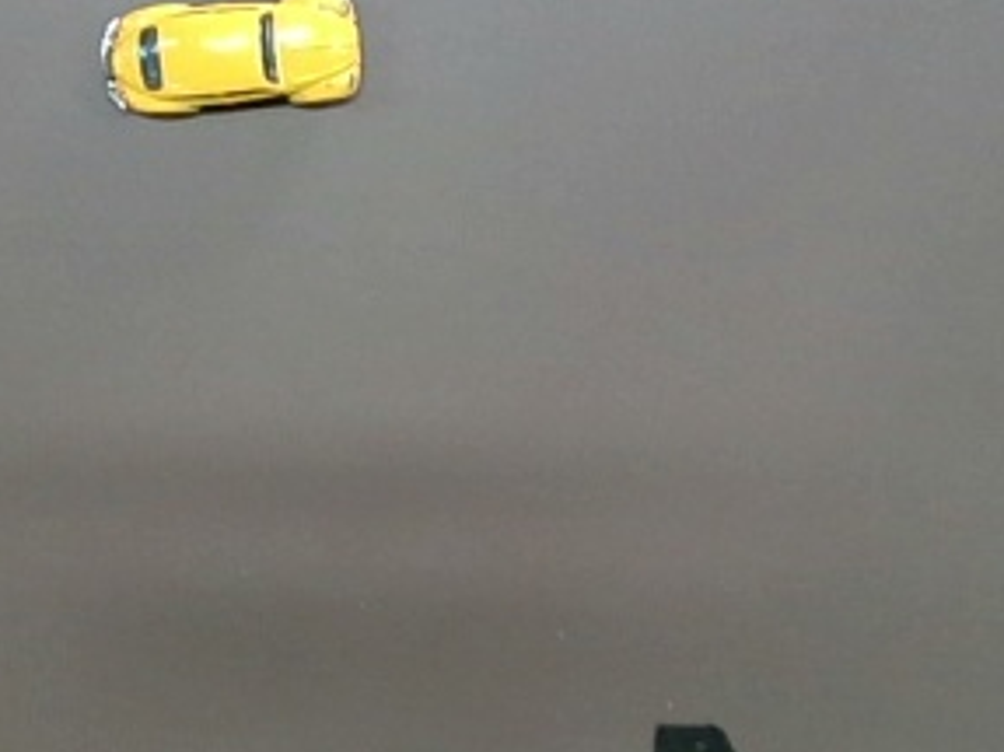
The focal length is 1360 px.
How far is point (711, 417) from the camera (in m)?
0.611
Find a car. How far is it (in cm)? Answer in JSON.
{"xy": [180, 61], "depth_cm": 57.5}
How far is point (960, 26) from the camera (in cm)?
59.5
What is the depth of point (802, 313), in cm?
60.6
